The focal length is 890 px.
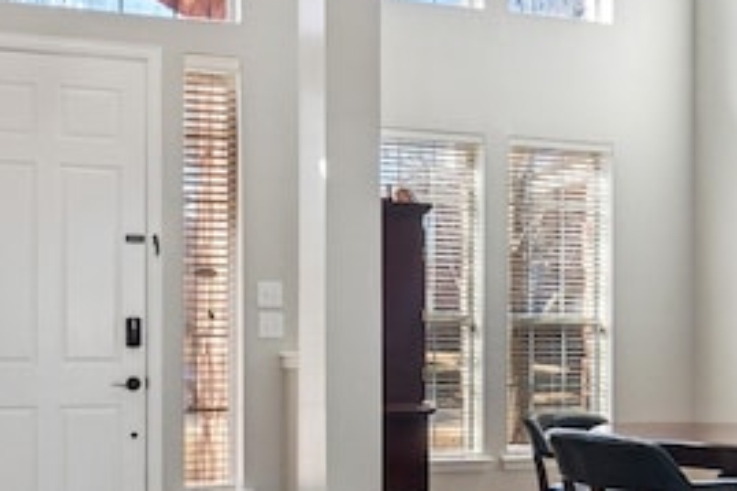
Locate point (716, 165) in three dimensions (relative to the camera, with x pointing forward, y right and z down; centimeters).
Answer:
(656, 230, -49)

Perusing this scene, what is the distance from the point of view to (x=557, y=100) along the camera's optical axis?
20.9 ft

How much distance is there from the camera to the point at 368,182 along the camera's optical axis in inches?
153

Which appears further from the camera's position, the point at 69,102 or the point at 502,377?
the point at 502,377

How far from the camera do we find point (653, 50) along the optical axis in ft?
22.1

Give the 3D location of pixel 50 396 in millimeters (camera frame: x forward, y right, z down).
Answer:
(3967, -1501, 704)

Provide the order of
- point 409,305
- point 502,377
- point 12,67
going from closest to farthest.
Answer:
point 12,67
point 409,305
point 502,377

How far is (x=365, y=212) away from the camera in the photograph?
387 cm

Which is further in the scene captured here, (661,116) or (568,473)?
(661,116)

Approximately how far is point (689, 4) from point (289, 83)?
347cm

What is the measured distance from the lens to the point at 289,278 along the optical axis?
4587mm

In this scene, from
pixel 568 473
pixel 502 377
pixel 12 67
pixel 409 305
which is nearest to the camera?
pixel 568 473

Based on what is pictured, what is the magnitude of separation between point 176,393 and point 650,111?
4.06 metres

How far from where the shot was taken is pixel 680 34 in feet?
22.4

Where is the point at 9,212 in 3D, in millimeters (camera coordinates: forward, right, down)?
(4013, -1684, -159)

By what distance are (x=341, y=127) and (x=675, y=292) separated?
11.8ft

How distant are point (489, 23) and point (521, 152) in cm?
86

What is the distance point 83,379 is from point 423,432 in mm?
1818

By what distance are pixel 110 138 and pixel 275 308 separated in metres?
1.17

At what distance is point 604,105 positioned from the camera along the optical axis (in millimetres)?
6531

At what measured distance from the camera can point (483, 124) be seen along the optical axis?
20.1 feet

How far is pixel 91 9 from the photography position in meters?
4.42
